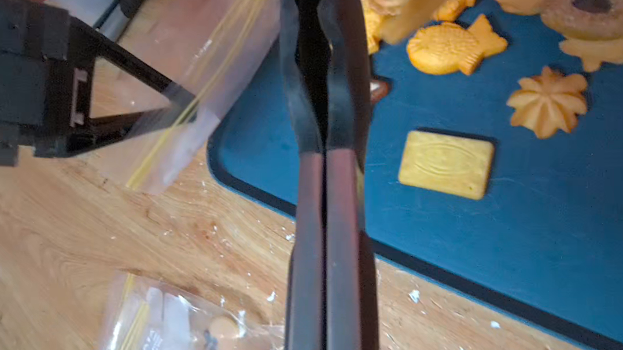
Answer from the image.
After rotating the image 360 degrees, does the yellow rectangular biscuit appear to the left of the cookie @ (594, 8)? yes
Where, right or left, would the yellow rectangular biscuit be in a left-right mirrored copy of the picture? left
If this photo were flipped vertically, which side would the cookie be on, left or right? right
